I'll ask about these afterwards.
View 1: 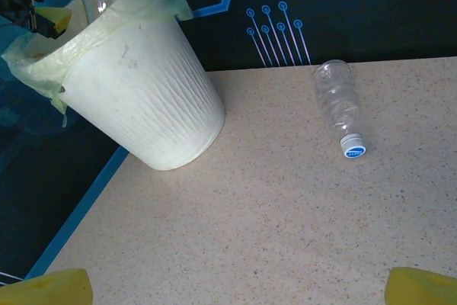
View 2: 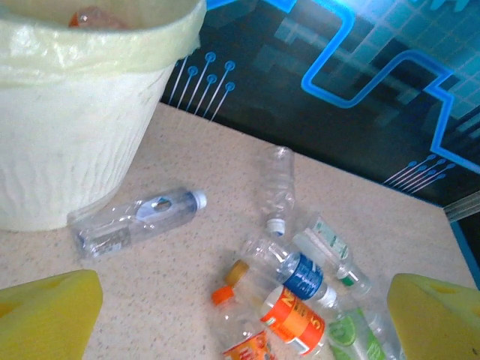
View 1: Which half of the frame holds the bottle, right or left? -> right
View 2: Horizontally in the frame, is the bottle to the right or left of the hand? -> left
